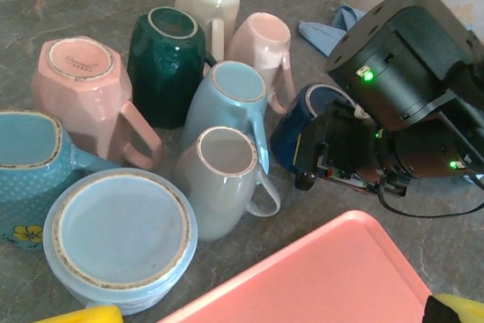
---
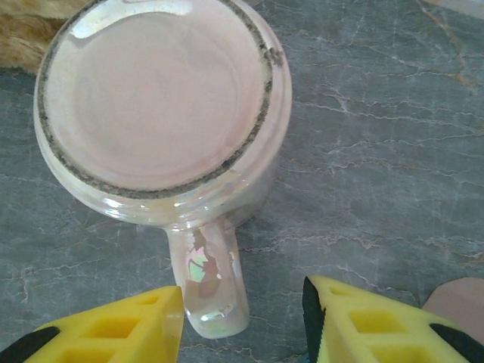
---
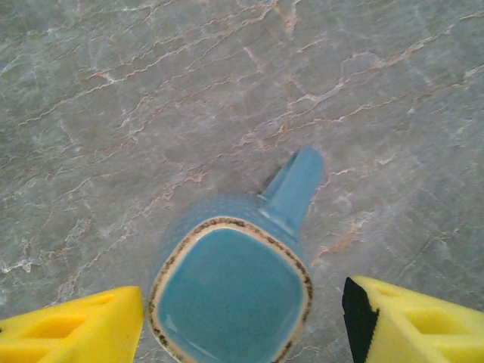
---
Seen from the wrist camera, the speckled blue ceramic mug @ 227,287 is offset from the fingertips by 0.005 metres to the left.
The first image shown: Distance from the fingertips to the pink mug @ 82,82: 0.249 metres.
